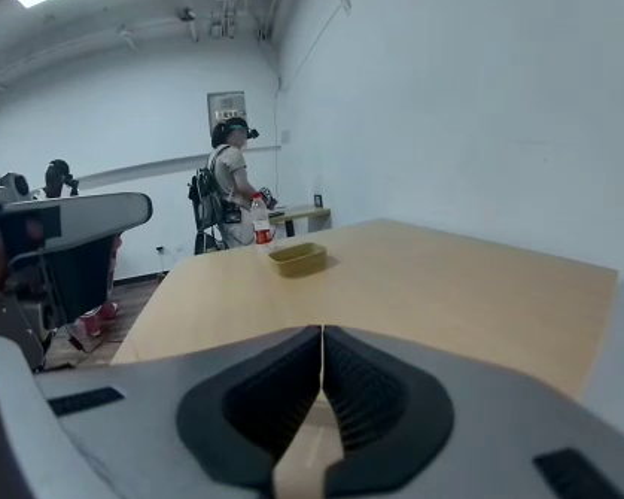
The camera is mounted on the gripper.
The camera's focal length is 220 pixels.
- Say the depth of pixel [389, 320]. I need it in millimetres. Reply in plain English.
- Its depth is about 390 mm.
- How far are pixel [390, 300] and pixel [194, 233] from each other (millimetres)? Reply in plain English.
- Roughly 2878 mm in a straight line.
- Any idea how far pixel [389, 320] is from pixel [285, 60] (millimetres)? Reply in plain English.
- Roughly 2973 mm in a straight line.
